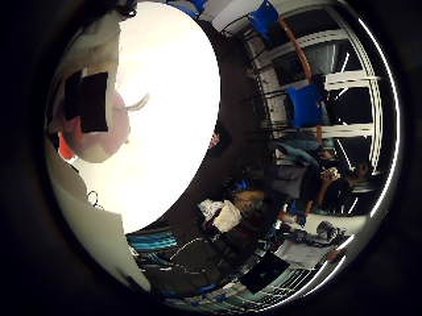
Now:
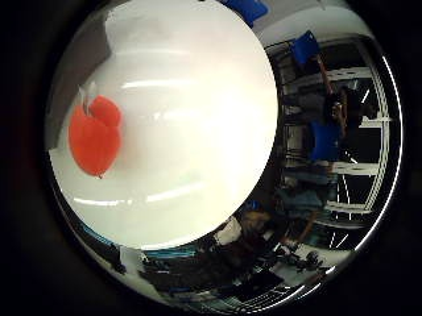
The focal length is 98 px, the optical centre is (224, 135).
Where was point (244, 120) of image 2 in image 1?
[167, 91]
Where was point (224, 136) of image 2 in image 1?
[145, 111]
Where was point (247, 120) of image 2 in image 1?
[170, 91]
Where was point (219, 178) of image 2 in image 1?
[149, 152]
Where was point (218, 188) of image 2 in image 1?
[152, 163]
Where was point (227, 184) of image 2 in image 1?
[161, 158]
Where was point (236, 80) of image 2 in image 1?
[155, 60]
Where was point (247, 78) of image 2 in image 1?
[168, 54]
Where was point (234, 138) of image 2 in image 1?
[156, 111]
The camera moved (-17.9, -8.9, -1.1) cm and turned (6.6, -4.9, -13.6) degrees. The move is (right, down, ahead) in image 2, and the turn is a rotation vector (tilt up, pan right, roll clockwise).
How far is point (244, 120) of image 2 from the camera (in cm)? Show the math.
Same point in image 1: (167, 91)
Lens distortion: too large to triangulate
Estimated depth: about 29.5 cm
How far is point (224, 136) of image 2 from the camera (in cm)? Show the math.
Same point in image 1: (145, 111)
Lens distortion: too large to triangulate
Estimated depth: about 25.7 cm
